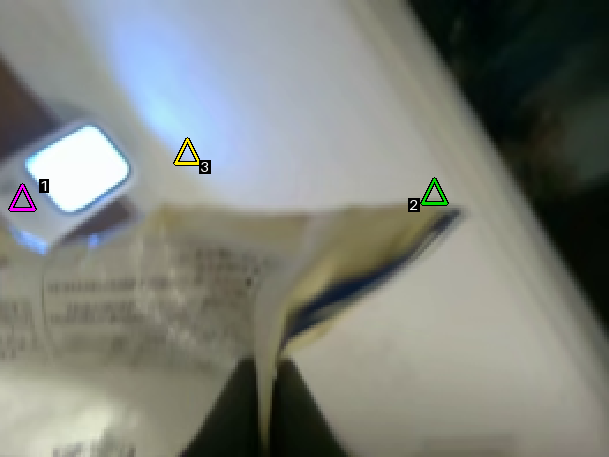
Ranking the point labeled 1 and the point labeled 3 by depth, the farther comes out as the point labeled 3.
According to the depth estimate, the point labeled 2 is 40.6 centimeters from the camera.
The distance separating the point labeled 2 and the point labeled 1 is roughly 40.2 centimeters.
